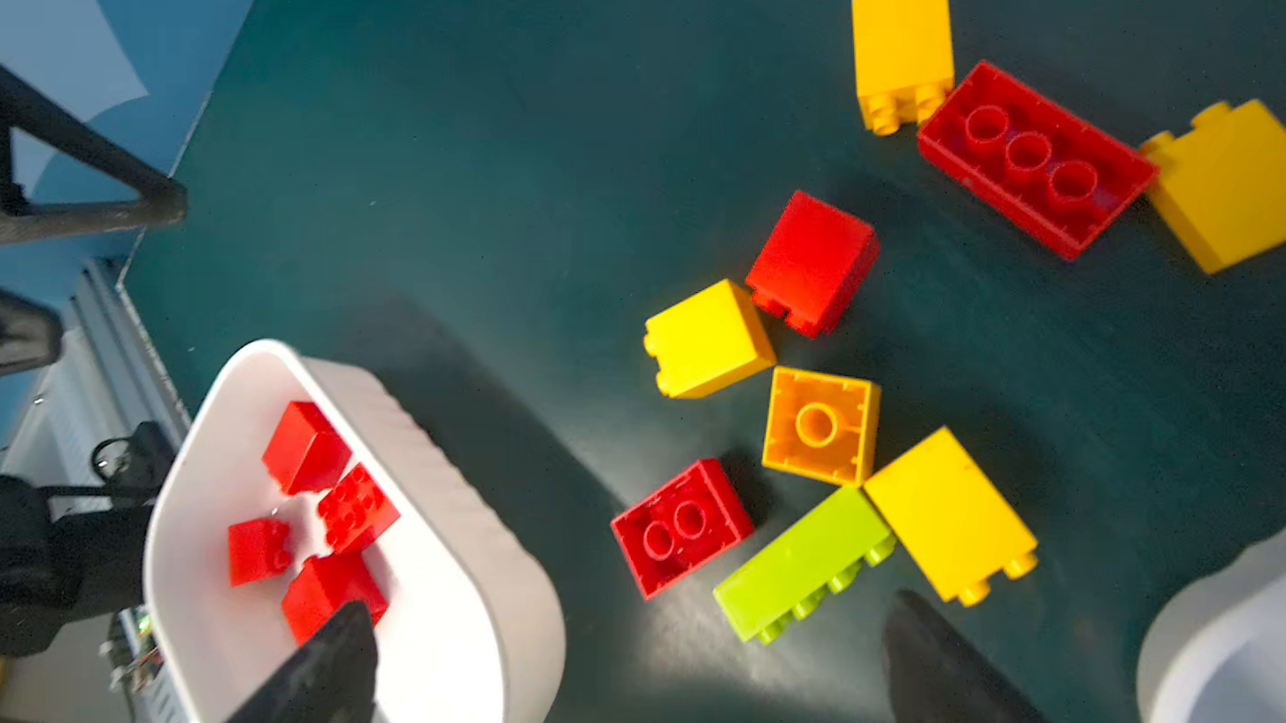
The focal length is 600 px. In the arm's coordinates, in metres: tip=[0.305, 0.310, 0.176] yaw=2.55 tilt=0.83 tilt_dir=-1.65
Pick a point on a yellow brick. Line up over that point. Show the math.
Yellow brick: pixel (904, 34)
Where the gripper would land: (787, 524)
Error right in the picture ≈ 0.054 m
Error up in the picture ≈ 0.162 m
Picture right, in the arm's axes = (cos(yaw), sin(yaw)) = (cos(2.55), sin(2.55)) = (-0.830, 0.558)
Picture up, in the arm's axes = (-sin(yaw), cos(yaw)) = (-0.558, -0.830)
Move = error right × picture right + error up × picture up = 0.054 × (-0.830, 0.558) + 0.162 × (-0.558, -0.830) = (-0.135, -0.104) m
Target = tip + move = (0.305, 0.310) + (-0.135, -0.104) = (0.170, 0.206) m
Distance to move = √((-0.135)² + (-0.104)²) = 0.170 m
Lined up to begin with (within 0.02 m)? 0.170 ≥ 0.02, so no
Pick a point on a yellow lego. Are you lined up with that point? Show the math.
Yellow lego: pixel (1240, 192)
Where the gripper would land: (787, 524)
Error right in the picture ≈ 0.138 m
Error up in the picture ≈ 0.093 m
Picture right, in the arm's axes = (cos(yaw), sin(yaw)) = (cos(2.55), sin(2.55)) = (-0.830, 0.558)
Picture up, in the arm's axes = (-sin(yaw), cos(yaw)) = (-0.558, -0.830)
Move = error right × picture right + error up × picture up = 0.138 × (-0.830, 0.558) + 0.093 × (-0.558, -0.830) = (-0.166, 0.000) m
Target = tip + move = (0.305, 0.310) + (-0.166, 0.000) = (0.139, 0.310) m
Distance to move = √((-0.166)² + 0.000²) = 0.166 m
Lined up (within 0.02 m)? 0.166 ≥ 0.02, so no
